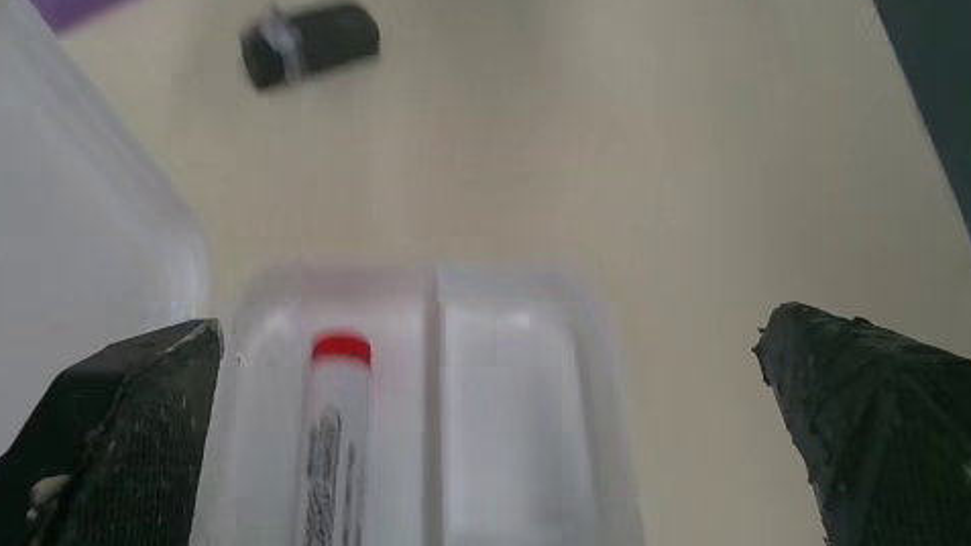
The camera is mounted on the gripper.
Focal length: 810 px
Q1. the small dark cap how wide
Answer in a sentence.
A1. To grasp the small dark cap, the gripper must open about 1.9 cm.

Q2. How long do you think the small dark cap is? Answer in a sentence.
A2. Lengthwise, the small dark cap comes in at around 3.9 cm.

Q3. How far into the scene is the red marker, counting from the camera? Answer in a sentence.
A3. The scene depth at the red marker is 16.4 cm.

